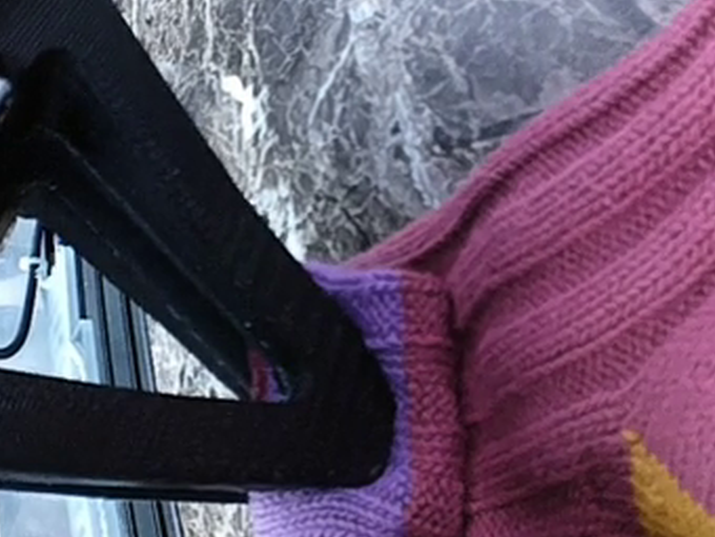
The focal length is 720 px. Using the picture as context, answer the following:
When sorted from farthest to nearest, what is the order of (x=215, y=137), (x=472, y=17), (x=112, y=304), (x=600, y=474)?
1. (x=112, y=304)
2. (x=215, y=137)
3. (x=472, y=17)
4. (x=600, y=474)

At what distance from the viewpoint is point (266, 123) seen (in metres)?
0.150

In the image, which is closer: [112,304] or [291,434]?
[291,434]

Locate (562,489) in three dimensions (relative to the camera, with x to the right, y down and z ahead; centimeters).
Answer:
(2.1, 2.3, 7.1)

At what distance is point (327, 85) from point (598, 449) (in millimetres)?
85

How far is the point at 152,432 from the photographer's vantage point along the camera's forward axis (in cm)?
6.8

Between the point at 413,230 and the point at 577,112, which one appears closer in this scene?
the point at 577,112

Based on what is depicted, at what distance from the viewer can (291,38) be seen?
0.143 m

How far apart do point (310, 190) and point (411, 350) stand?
52 mm

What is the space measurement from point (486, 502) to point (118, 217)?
2.32 inches

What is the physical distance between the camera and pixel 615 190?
67 mm

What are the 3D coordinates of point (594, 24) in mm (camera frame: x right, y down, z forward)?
(28, -28, 78)

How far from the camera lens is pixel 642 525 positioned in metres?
0.062

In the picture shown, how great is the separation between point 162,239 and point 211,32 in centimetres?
11.7

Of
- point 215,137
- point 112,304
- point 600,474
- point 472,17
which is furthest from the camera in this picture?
point 112,304

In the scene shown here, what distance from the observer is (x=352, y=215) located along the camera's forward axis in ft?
0.391

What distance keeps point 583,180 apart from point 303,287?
0.114ft

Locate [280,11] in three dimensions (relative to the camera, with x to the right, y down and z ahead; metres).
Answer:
(-0.016, -0.055, 0.147)

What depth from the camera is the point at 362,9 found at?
0.120 meters

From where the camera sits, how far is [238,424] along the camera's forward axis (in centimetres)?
7.5

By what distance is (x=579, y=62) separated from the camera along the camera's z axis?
80 millimetres

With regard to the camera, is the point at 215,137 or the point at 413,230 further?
the point at 215,137

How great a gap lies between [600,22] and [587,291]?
0.105ft
